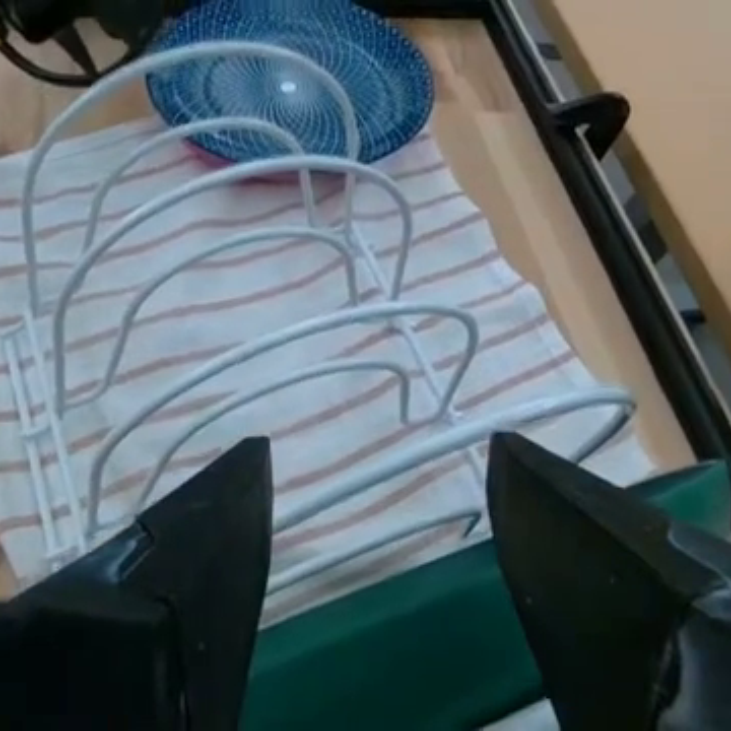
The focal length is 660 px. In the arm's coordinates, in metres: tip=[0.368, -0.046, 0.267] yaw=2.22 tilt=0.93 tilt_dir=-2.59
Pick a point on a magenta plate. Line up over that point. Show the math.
Magenta plate: pixel (224, 149)
Spot straight below the gripper: (270, 677)
Offset right in the picture ≈ -0.053 m
Offset up in the picture ≈ 0.348 m
Picture right, in the arm's axes = (cos(yaw), sin(yaw)) = (cos(2.22), sin(2.22)) = (-0.605, 0.797)
Picture up, in the arm's axes = (-sin(yaw), cos(yaw)) = (-0.797, -0.605)
Move = offset right × picture right + offset up × picture up = -0.053 × (-0.605, 0.797) + 0.348 × (-0.797, -0.605) = (-0.245, -0.253) m
Target = tip + move = (0.368, -0.046) + (-0.245, -0.253) = (0.123, -0.299) m
Distance to move = √((-0.245)² + (-0.253)²) = 0.352 m
Lined up already (within 0.02 m)? 0.352 ≥ 0.02, so no
